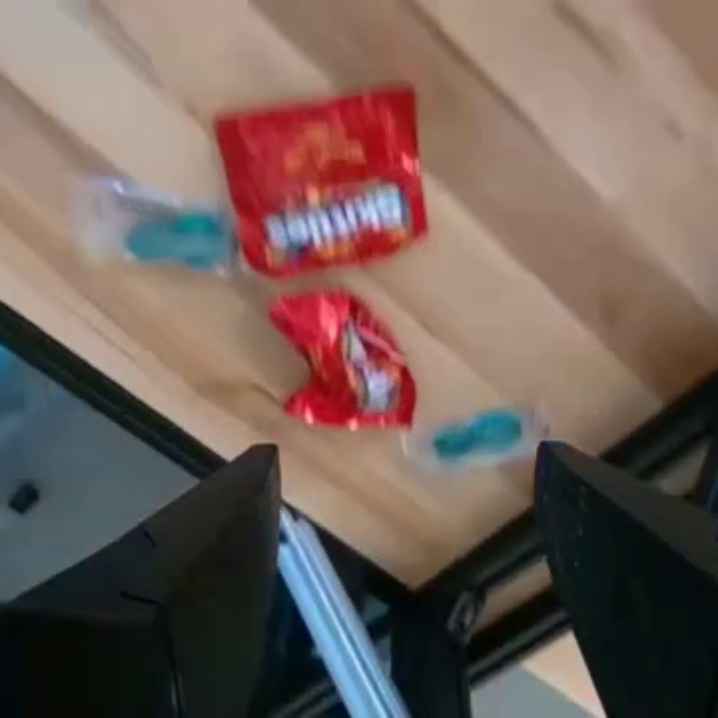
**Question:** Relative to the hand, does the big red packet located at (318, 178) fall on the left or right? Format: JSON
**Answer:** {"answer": "left"}

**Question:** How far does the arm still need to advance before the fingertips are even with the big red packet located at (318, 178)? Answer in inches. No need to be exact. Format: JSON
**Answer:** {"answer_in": 7}

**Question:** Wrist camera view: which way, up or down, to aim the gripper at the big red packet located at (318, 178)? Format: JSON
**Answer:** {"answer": "up"}

